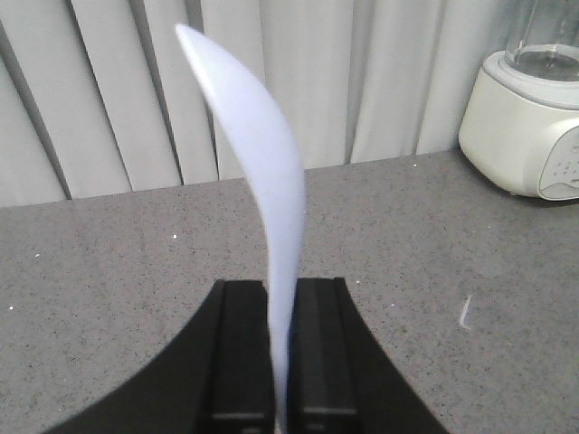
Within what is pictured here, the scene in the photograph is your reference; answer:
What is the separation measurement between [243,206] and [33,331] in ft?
1.07

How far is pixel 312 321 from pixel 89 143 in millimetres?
654

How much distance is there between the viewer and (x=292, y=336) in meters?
0.09

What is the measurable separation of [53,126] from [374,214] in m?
0.49

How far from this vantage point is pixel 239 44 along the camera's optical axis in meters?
0.62

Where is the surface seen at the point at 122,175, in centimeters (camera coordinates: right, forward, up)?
(-24.9, 72.0, 3.7)

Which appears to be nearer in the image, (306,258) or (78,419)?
(78,419)

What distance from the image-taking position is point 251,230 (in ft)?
2.19

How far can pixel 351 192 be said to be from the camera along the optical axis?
0.73 meters

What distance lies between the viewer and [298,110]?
728 mm

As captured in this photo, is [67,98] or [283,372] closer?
[283,372]

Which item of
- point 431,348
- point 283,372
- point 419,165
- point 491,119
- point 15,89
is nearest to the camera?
point 283,372

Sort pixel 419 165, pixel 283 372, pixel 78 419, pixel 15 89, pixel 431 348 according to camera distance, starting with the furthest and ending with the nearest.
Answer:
pixel 419 165
pixel 15 89
pixel 431 348
pixel 283 372
pixel 78 419

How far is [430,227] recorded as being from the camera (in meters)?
0.66

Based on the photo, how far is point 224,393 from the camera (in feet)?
0.25

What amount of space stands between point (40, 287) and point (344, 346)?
60.1 centimetres

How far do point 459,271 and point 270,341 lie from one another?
0.56 metres

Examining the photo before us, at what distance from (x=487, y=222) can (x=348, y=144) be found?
0.26 meters

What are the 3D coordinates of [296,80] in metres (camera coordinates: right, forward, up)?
(0.029, 0.697, 0.185)

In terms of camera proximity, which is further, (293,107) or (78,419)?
(293,107)

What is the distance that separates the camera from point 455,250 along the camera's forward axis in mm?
627

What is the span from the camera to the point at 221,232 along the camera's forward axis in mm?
664

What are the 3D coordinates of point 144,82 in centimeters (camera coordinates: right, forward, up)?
(-18.7, 63.0, 16.3)
